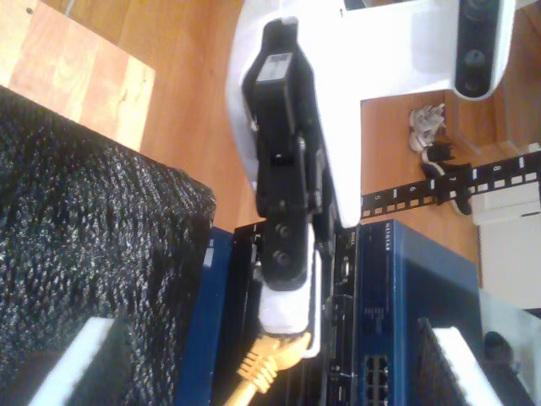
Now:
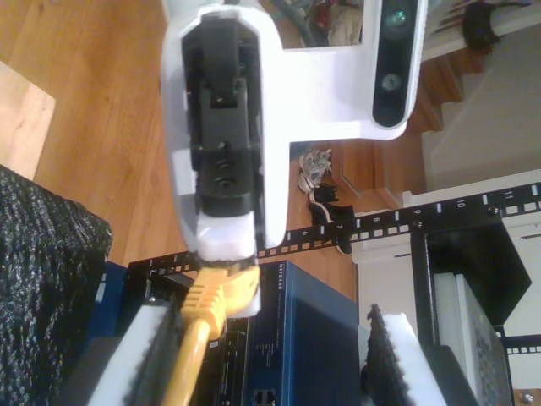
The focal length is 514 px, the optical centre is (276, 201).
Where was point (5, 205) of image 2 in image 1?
[111, 175]
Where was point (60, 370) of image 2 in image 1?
[173, 333]
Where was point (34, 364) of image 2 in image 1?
[148, 328]
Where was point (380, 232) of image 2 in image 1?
[502, 182]
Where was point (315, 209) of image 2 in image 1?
[429, 169]
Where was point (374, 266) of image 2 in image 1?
[498, 226]
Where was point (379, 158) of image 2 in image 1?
[501, 108]
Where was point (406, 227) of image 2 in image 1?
[533, 175]
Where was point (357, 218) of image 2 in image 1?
[474, 169]
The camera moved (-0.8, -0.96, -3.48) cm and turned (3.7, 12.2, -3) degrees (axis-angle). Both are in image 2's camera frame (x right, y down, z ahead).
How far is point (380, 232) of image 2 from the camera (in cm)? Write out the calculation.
In image 1: (502, 182)
Lens distortion: small
Without the rotation = (502, 182) rotated by (-3.7, -12.2, 3) degrees = (381, 224)
Disparity in y = 224 - 232 = -8 px, too small to triangulate
Depth by eye ≈ 57.1 cm
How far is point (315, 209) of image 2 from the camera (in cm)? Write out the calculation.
In image 1: (429, 169)
Lens distortion: small
Without the rotation = (429, 169) rotated by (-3.7, -12.2, 3) degrees = (316, 208)
Disparity in x = 316 - 315 = 1 px, too small to triangulate
Depth by eye ≈ 448.8 cm
